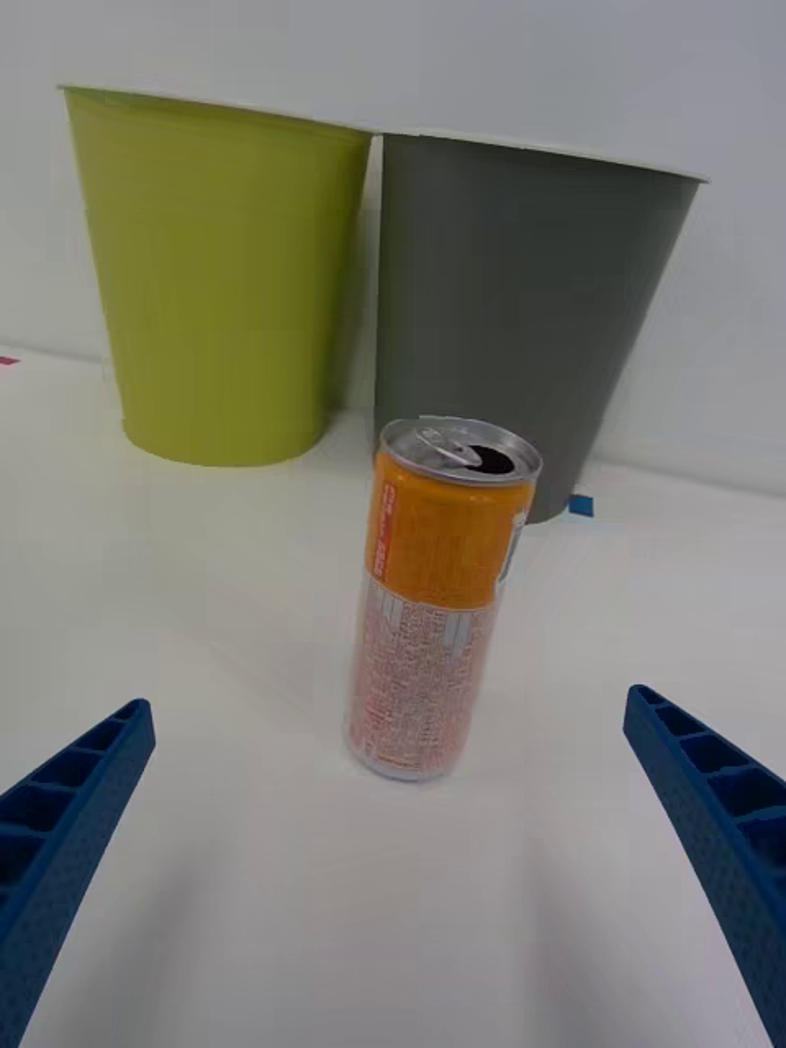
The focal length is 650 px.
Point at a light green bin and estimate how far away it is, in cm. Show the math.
Position in the image: (221, 271)
Endpoints: (169, 458), (218, 107)
Size in pixels = sqrt((218 - 169)**2 + (458 - 107)**2) = 354 px
Real size ~ 22.6 cm
Distance from the camera = focal length * real size / size in pixels = 650 * 22.6 / 354 = 41.5 cm
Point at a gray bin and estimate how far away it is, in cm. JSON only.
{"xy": [533, 297], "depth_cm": 36.3}
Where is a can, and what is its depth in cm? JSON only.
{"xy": [446, 521], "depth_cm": 19.1}
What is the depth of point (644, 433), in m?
0.573
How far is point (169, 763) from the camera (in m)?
0.243
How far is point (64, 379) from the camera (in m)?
0.592
